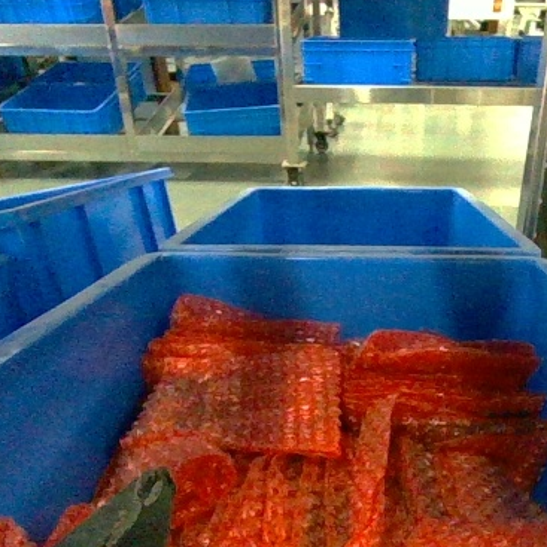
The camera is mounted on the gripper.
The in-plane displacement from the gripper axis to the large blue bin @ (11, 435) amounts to 0.184 m to the left and 0.113 m down.
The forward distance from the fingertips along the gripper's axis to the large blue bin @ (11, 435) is 0.158 m.
